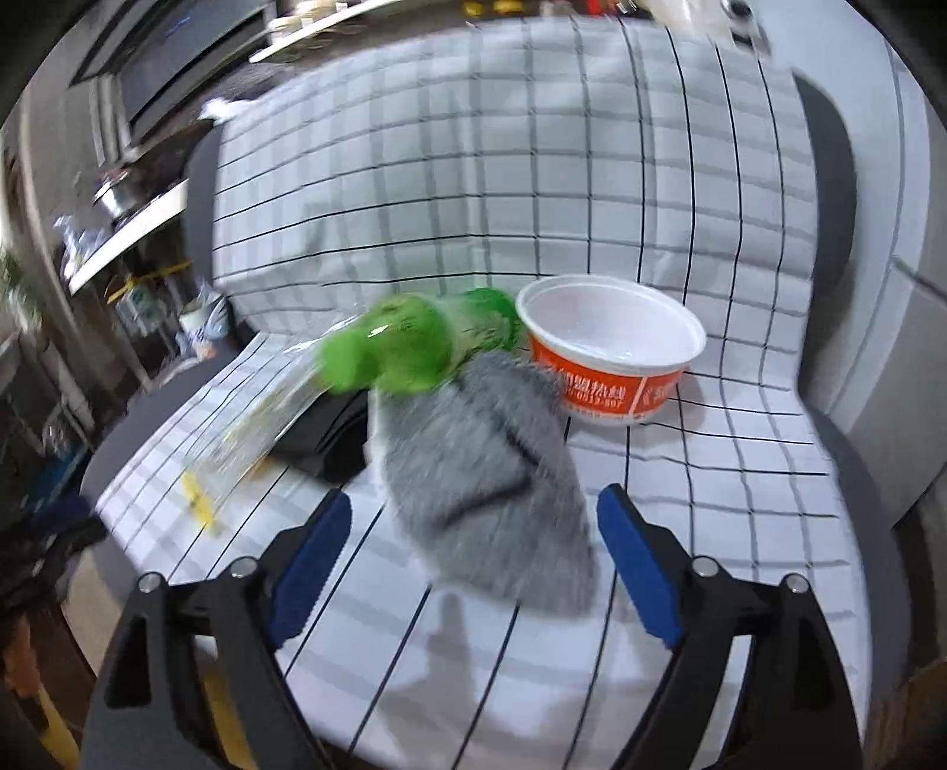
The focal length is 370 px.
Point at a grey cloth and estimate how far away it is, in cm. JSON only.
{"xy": [478, 469], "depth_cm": 15.9}
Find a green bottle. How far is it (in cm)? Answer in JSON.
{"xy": [409, 343], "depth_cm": 18.9}
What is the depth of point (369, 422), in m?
0.24
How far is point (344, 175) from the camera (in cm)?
28.1
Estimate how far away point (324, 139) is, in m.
0.27
